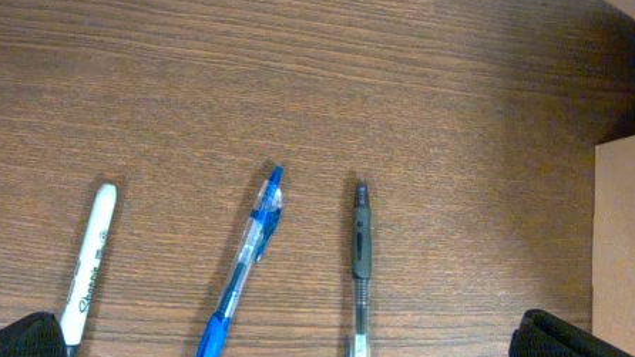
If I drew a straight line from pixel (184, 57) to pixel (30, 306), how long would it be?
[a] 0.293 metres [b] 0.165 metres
[b]
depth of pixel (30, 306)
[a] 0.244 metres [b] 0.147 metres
[a]
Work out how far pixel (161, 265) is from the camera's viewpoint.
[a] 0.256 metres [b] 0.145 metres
[a]
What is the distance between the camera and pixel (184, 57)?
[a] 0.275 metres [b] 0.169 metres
[a]
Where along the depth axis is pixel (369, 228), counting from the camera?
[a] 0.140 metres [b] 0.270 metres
[b]
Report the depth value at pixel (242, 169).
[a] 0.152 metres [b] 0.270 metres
[b]
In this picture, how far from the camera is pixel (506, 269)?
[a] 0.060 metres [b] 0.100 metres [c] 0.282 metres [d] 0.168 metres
[c]
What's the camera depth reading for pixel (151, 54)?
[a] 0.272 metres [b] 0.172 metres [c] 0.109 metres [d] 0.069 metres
[a]
